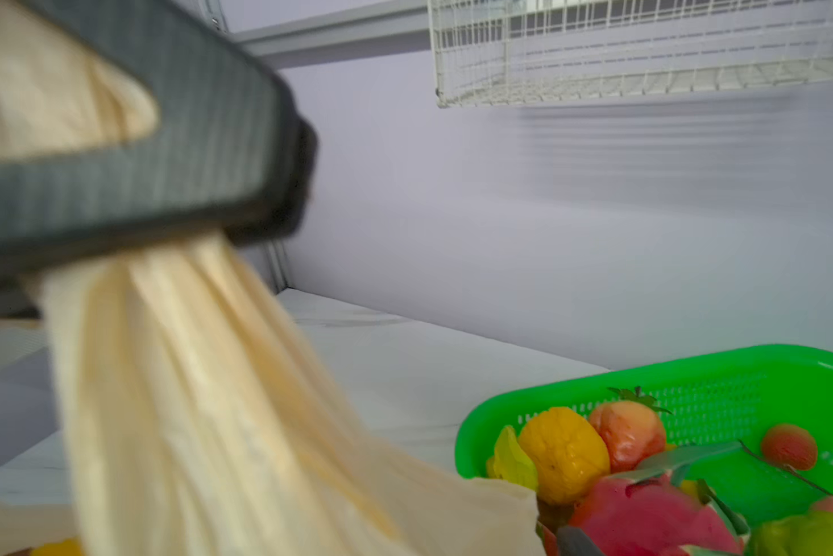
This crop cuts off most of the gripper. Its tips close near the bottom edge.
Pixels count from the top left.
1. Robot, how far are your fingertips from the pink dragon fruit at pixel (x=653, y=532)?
176 millimetres
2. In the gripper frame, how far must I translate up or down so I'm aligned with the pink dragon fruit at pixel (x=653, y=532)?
down 95 millimetres
